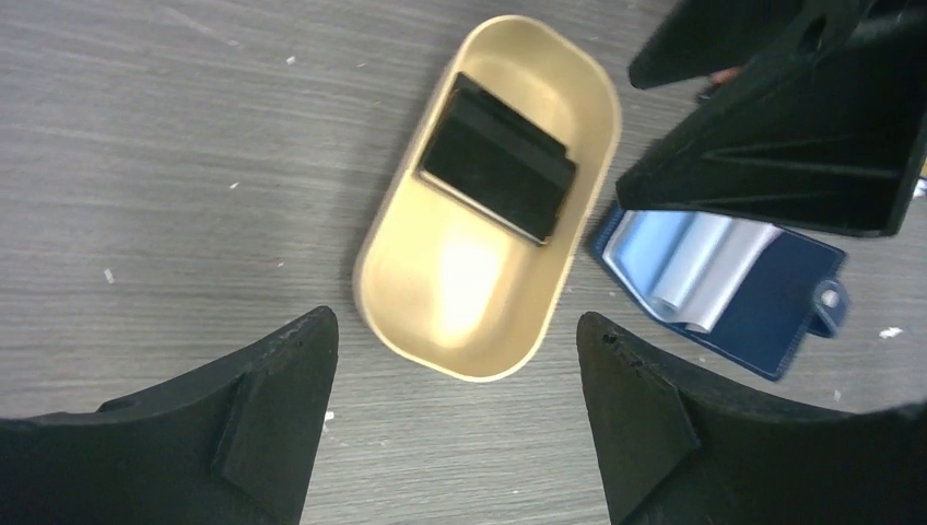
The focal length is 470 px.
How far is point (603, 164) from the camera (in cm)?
26.5
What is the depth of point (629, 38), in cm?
32.6
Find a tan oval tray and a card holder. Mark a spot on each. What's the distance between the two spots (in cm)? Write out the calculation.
Tan oval tray: at (458, 284), depth ≈ 27.6 cm
Card holder: at (786, 303), depth ≈ 29.4 cm
Difference in the image plane ≈ 20.7 cm
Depth difference = 29.4 - 27.6 = 1.8 cm
Distance = sqrt(difference in the image plane^2 + depth difference^2) = sqrt(20.7^2 + 1.8^2) = 20.8 cm
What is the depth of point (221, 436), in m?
0.078
